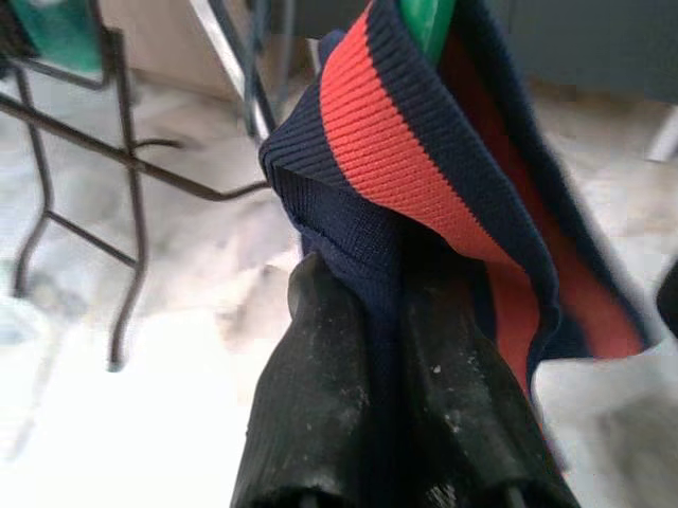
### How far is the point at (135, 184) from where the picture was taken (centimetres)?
84.0 centimetres

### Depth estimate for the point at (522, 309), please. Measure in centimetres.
8.9 centimetres

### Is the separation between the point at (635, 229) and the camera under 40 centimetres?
no

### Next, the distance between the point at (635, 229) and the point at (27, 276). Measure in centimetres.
148.3 centimetres

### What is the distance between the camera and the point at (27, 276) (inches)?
44.6 inches

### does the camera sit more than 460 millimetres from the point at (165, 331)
yes

